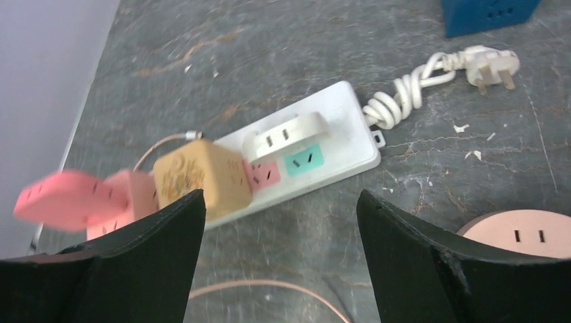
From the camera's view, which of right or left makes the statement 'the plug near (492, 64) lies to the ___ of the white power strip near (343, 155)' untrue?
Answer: left
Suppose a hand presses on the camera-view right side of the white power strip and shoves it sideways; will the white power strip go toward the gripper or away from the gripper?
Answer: toward the gripper
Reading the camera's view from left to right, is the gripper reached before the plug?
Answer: yes
